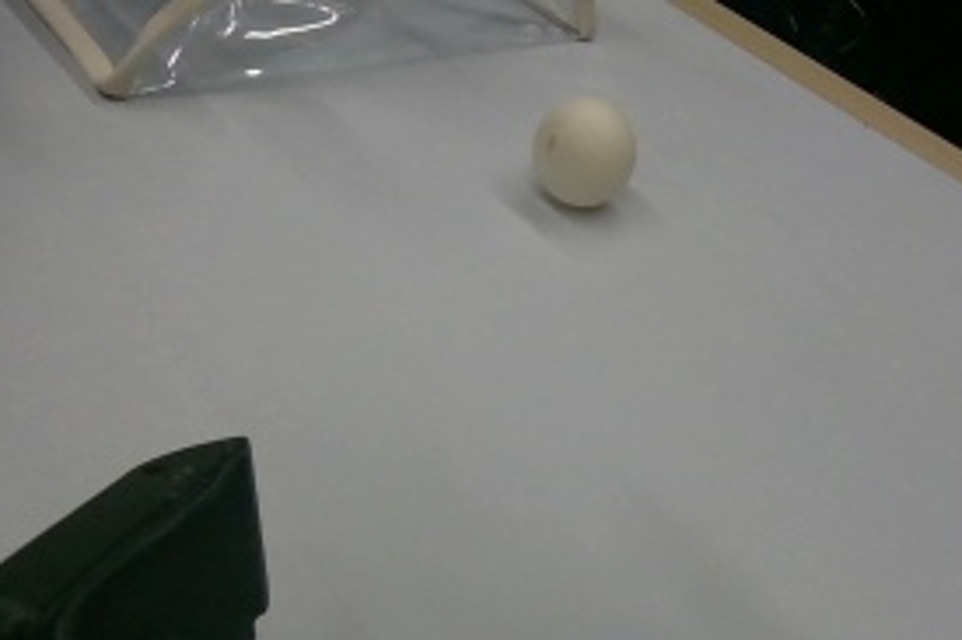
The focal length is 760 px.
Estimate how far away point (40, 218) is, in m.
0.234
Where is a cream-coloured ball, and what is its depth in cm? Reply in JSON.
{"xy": [585, 152], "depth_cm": 27.3}
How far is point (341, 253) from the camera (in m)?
0.253
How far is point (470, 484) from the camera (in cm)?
20.1
